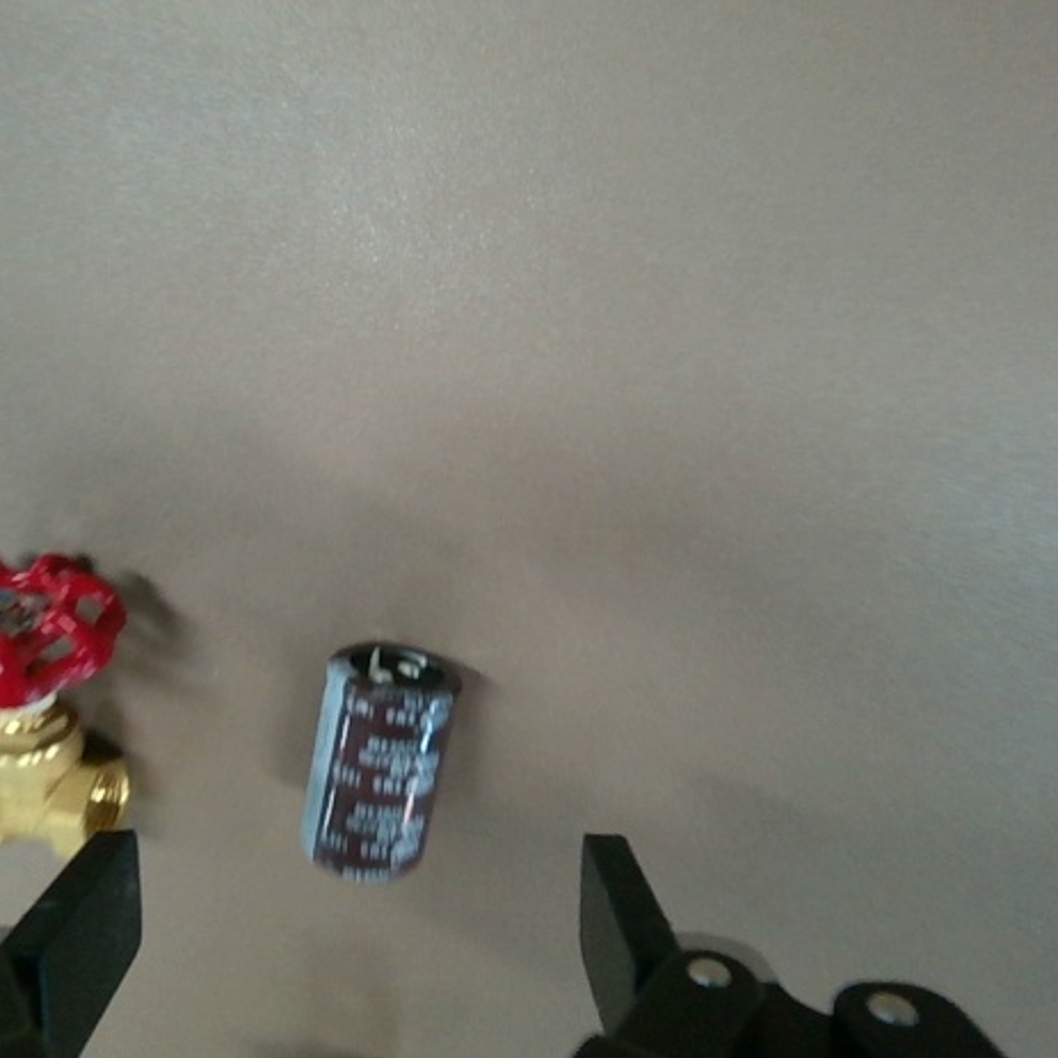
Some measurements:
Q: Does the left half of the photo contain more or less of the red valve than the right half?
A: More.
Q: From the camera's perspective, is 'to the left of the red valve' a wrong description of where the dark cylindrical electrolytic capacitor is?
A: Yes.
